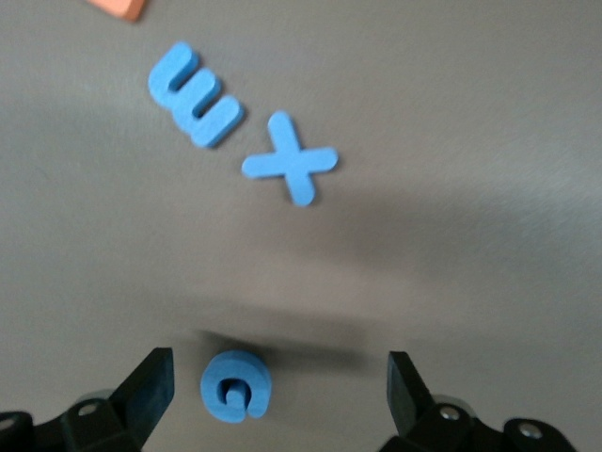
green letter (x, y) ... green letter not found
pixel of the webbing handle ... no webbing handle in this image
measured distance the surface at (193, 400) to the round blue letter seen at (235, 385) (millimetres) ... 26
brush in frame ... no
